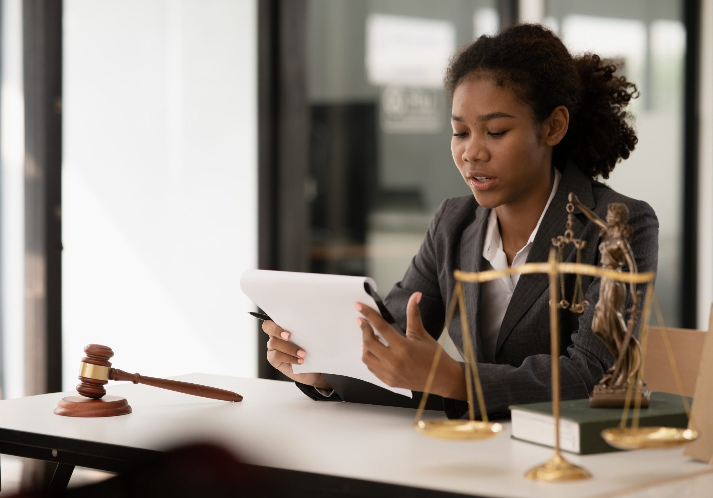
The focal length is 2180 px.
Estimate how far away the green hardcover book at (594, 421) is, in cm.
298.3
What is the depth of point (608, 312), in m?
3.005
